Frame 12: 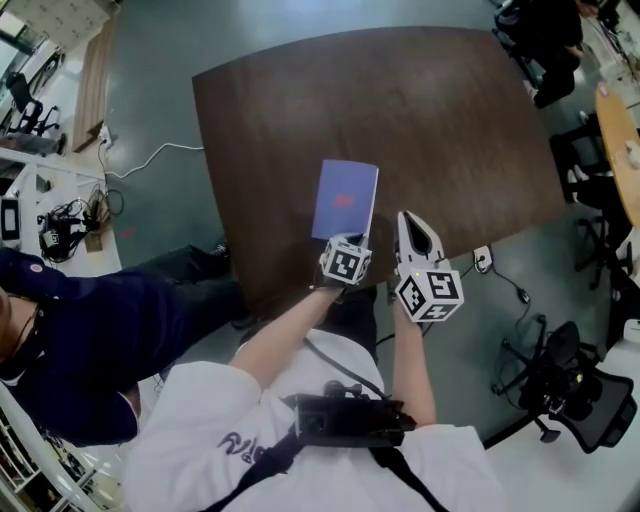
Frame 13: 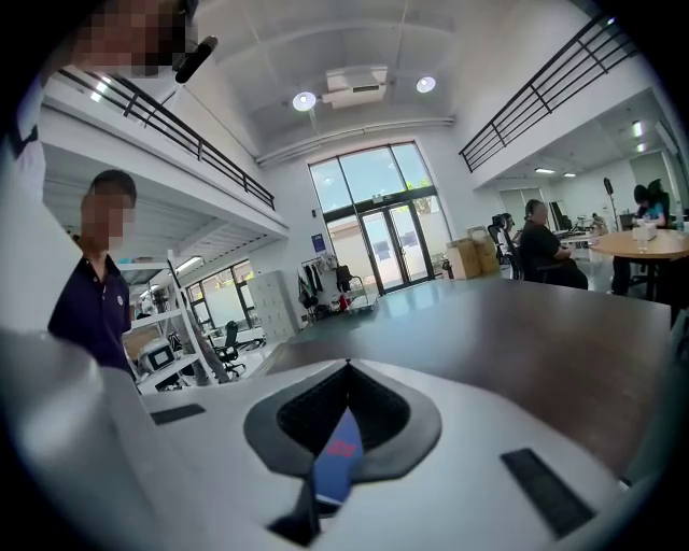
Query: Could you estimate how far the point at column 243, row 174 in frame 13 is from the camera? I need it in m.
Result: 2.85
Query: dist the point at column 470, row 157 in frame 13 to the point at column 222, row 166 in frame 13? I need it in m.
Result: 6.71
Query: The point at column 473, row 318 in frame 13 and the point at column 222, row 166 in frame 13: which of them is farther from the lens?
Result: point at column 222, row 166 in frame 13
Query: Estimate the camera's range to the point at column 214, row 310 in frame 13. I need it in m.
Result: 4.65
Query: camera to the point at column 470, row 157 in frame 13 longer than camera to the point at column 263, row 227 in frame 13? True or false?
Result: true
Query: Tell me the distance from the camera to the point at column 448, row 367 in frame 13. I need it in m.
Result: 0.37
